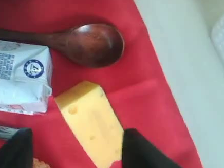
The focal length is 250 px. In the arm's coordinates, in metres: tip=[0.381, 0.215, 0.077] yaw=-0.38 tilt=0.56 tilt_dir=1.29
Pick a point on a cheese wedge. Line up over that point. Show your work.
Cheese wedge: at (90, 122)
Spot straight below the gripper: (81, 140)
Offset right in the image: about 0.007 m
Offset up in the image: about 0.013 m
Image right, in the arm's axes = (cos(yaw), sin(yaw)) = (cos(-0.38), sin(-0.38)) = (0.929, -0.371)
Image up, in the arm's axes = (-sin(yaw), cos(yaw)) = (0.371, 0.929)
Move = offset right * image right + offset up * image up = 0.007 * (0.929, -0.371) + 0.013 * (0.371, 0.929) = (0.011, 0.009) m
Target = tip + move = (0.381, 0.215) + (0.011, 0.009) = (0.392, 0.224) m
Length of the move = sqrt(0.011^2 + 0.009^2) = 0.014 m
Lined up already (within 0.02 m)? 0.014 < 0.02, so yes
